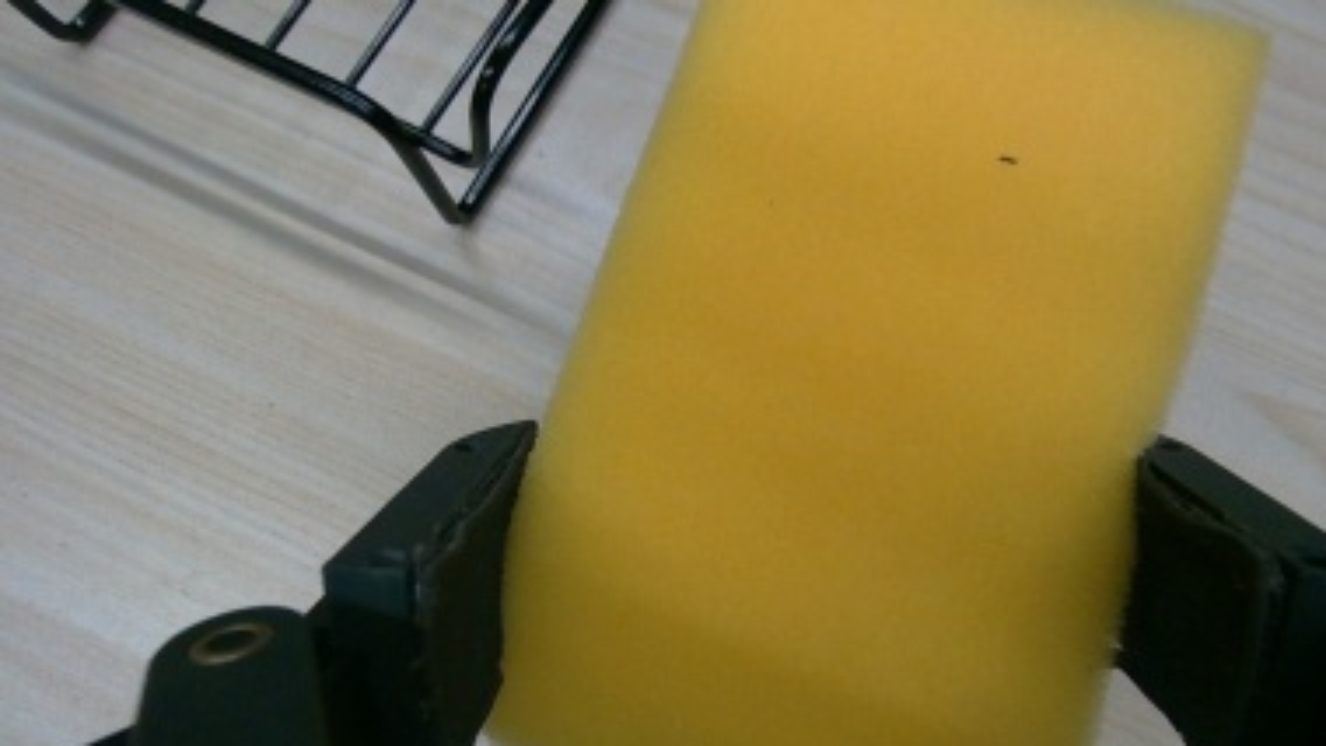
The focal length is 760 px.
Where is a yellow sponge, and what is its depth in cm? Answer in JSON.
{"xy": [820, 541], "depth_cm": 8.4}
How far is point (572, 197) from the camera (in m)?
0.179
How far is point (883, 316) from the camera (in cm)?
8.7
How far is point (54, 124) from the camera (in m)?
0.178
